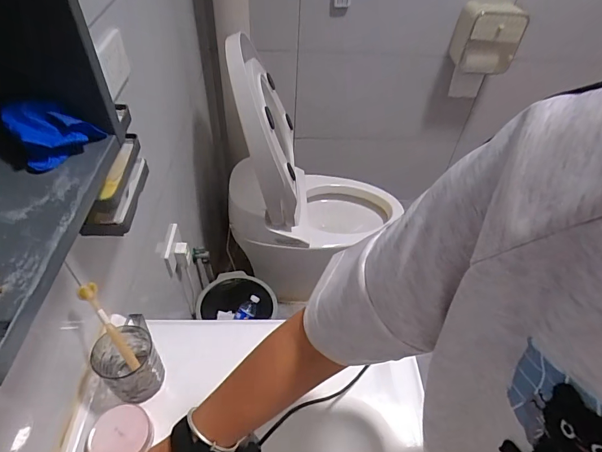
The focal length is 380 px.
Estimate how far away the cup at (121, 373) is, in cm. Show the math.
Opposite edges: (117, 327), (147, 400)
Real span ≈ 11.2 cm
Span in the image = √((147 − 117)² + (400 − 327)²) = 79 px
Depth = focal length × real span / span in the image = 380 × 11.2 / 79 = 53.9 cm
